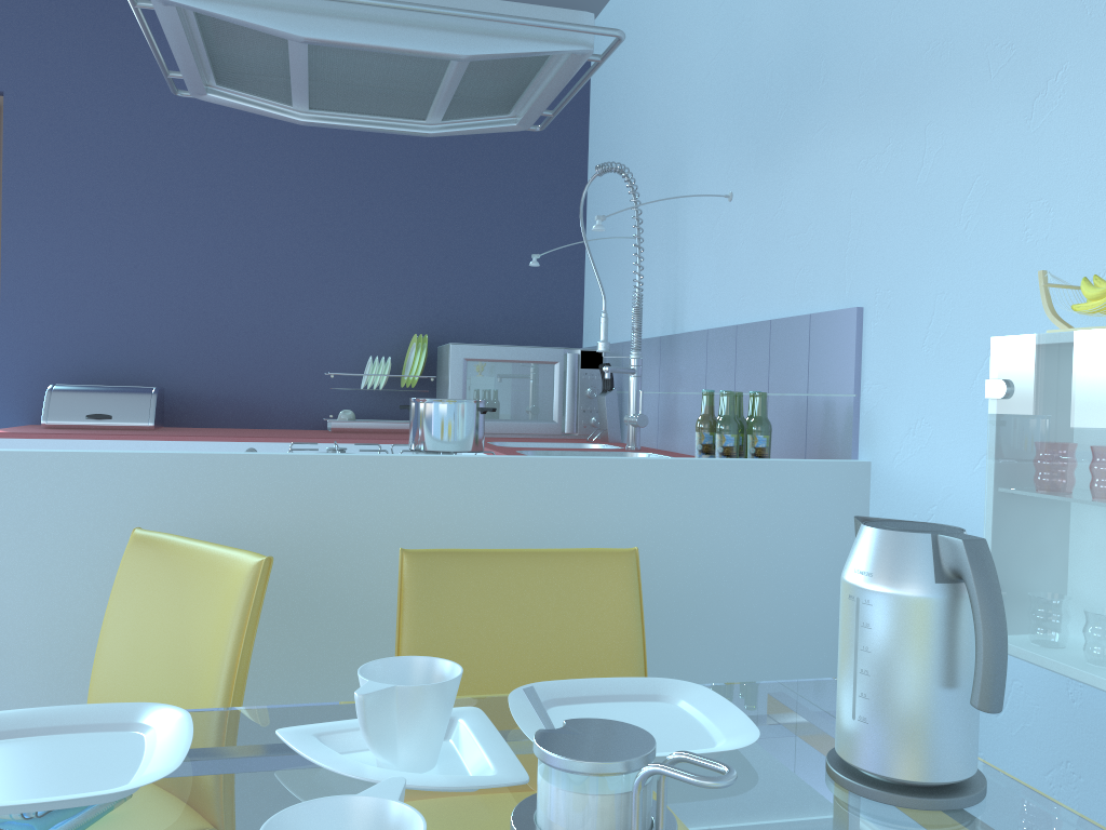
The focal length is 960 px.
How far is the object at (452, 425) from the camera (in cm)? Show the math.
Edge pixels: (409, 407), (495, 409)
Real size ≈ 17.8 cm
Size in pixels = √((495 − 409)² + (409 − 407)²) = 86 px
Depth = focal length × real size ÷ size in pixels = 960 × 17.8 ÷ 86 = 198.7 cm
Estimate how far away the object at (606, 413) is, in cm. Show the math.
Edge pixels: (601, 393), (605, 441)
Real size ≈ 17.9 cm
Size in pixels = √((605 − 601)² + (441 − 393)²) = 48 px
Depth = focal length × real size ÷ size in pixels = 960 × 17.9 ÷ 48 = 358.0 cm
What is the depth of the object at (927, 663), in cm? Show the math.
Edge pixels: (932, 522), (908, 808)
Real size ≈ 25.0 cm
Size in pixels = √((932 − 908)² + (808 − 522)²) = 287 px
Depth = focal length × real size ÷ size in pixels = 960 × 25.0 ÷ 287 = 83.6 cm
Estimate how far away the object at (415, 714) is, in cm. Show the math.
Edge pixels: (408, 655), (408, 771)
Real size ≈ 10.0 cm
Size in pixels = 771 − 655 = 116 px
Depth = focal length × real size ÷ size in pixels = 960 × 10.0 ÷ 116 = 82.8 cm
